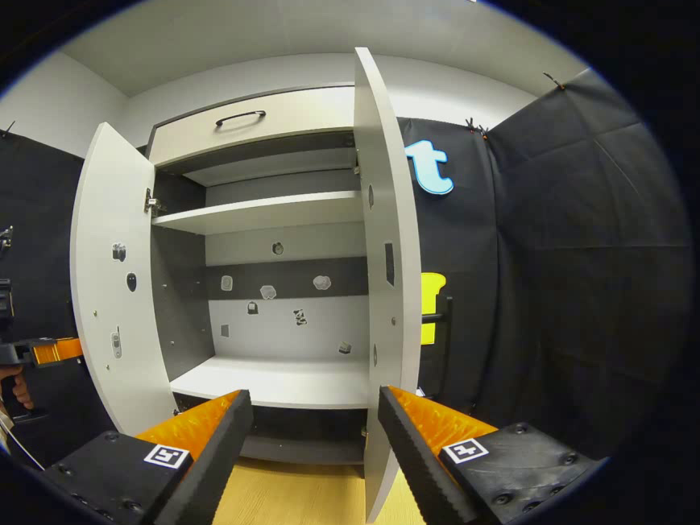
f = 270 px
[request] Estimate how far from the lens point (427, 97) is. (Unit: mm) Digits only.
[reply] 463
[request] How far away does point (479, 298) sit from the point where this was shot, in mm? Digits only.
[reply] 386
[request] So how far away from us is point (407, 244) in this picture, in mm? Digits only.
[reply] 75
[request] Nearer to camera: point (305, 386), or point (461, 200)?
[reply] point (305, 386)
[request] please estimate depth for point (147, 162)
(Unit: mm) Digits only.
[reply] 170
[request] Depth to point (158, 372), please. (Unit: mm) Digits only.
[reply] 170
